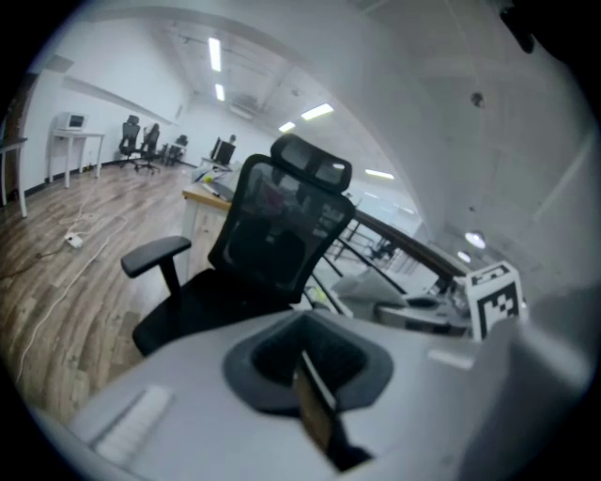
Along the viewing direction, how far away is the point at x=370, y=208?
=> 4.82 metres or so.
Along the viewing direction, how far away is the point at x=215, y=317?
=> 0.41 metres or so.
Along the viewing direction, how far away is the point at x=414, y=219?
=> 4.05 metres or so.
